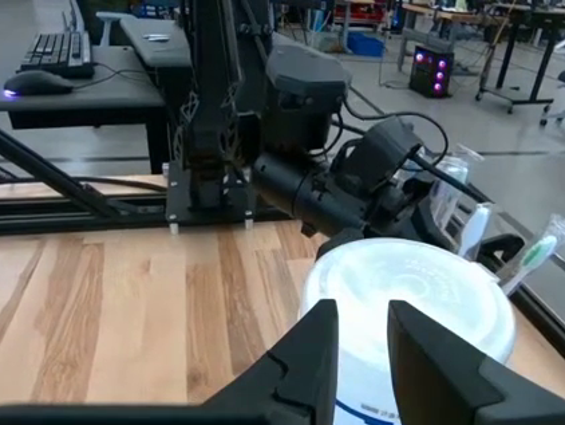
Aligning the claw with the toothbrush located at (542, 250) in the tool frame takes 15.2 centimetres to the right and 6.2 centimetres down.
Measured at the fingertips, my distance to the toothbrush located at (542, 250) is 26.1 centimetres.
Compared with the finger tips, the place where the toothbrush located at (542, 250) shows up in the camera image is higher.
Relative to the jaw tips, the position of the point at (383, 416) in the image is lower.
